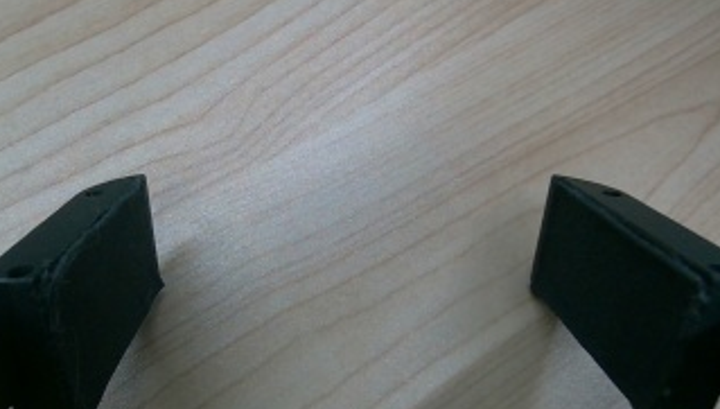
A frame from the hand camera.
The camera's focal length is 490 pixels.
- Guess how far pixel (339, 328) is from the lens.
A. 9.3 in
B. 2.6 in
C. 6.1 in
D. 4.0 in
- D
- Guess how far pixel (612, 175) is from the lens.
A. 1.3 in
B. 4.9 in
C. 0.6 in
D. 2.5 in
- B
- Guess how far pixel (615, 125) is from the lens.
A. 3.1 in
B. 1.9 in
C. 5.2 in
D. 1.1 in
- C
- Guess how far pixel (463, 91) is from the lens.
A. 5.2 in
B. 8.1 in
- A
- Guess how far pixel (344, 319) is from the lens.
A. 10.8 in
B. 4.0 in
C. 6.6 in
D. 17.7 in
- B
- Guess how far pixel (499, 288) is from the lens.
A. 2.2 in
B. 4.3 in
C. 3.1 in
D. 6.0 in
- B
